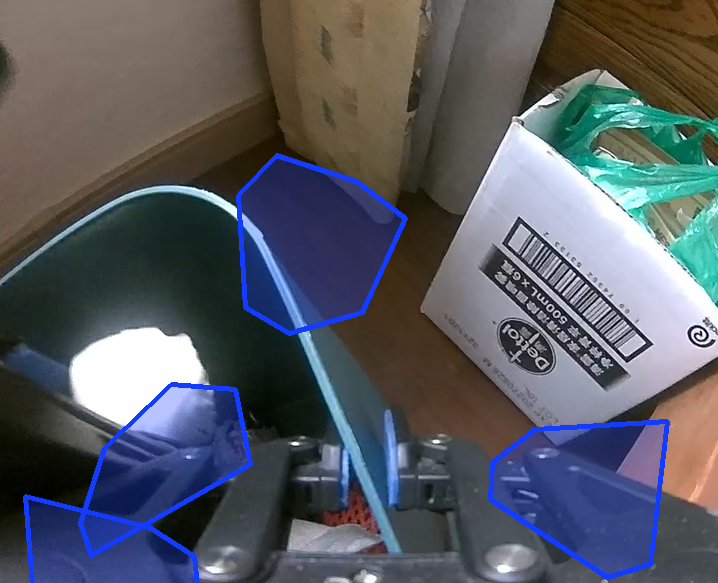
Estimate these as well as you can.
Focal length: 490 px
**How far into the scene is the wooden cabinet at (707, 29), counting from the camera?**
260 mm.

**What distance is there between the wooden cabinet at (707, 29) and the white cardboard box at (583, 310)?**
252 mm.

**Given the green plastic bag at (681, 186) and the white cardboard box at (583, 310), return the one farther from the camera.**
The white cardboard box.

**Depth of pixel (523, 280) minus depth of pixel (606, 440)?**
-94 mm.

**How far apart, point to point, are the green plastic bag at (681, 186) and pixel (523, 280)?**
146 mm.

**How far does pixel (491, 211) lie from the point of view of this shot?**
351 mm.

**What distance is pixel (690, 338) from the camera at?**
263 mm.

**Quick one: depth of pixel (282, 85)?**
486 mm.

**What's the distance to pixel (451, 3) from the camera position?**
343 mm.

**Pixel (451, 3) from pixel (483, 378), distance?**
360 mm.

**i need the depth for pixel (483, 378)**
484 mm.

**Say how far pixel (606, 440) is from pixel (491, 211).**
297 mm.

